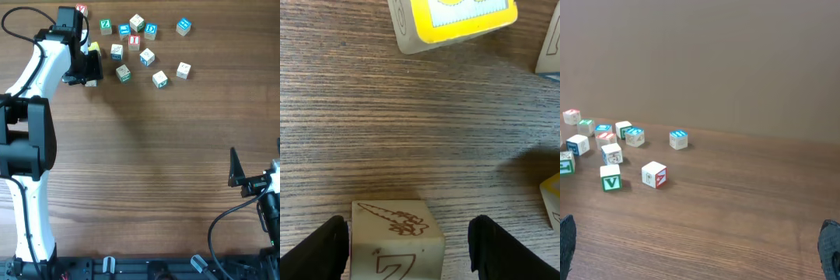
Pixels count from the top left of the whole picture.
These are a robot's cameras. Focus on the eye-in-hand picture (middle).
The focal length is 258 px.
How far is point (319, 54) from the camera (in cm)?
9.3
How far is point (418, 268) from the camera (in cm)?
8.2
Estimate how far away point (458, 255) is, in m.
0.125
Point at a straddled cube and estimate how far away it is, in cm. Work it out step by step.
Pixel: (394, 249)
Edge pixels: (350, 240), (444, 240)
Size in the image = 444 - 350 = 94 px
Real size ≈ 2.9 cm
Depth = focal length · real size / size in the image = 258 · 2.9 / 94 = 8.0 cm
